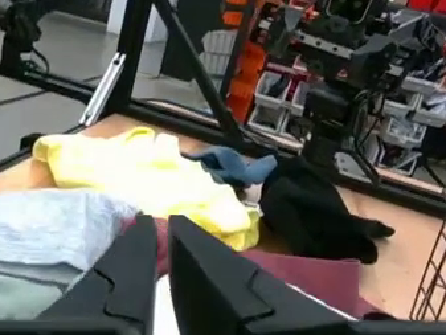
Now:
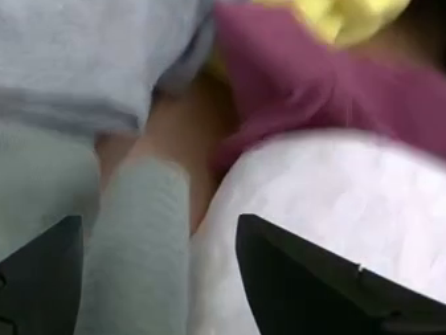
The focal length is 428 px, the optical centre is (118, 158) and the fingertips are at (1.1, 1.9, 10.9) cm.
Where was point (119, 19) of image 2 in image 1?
[71, 228]
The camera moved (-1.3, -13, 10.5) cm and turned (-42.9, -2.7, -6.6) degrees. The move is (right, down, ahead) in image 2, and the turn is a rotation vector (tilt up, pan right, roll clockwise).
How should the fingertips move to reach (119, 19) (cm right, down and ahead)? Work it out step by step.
Match in image 1: (71, 228)
Lens distortion: small
Without the rotation = (71, 228) rotated by (42.9, 2.7, 6.6) degrees = (98, -132)
Shift in y = -132 - 19 = -151 px
Pixels from centre = -132 - 158 = -290 px
Depth = (focal length * move down - pixels from centre * move ahead) / shift = (428 * (-13) - (-290) * 10.5) / (-151) = (-5564 - (-3045)) / (-151) = -2519 / (-151) = 16.7 cm
Right of the camera = (x - centre x) * depth / focal length = (119 - 118) * 16.7 / 428 = 0.0 cm
Down from the camera = (y - centre y) * depth / focal length = (19 - 158) * 16.7 / 428 = -5.4 cm
Offset = (right, down, depth) - fingertips = (0.0, -5.4, 16.7) - (1.1, 1.9, 10.9) = (-1.1, -7.3, 5.8) cm
Between the fingers? no
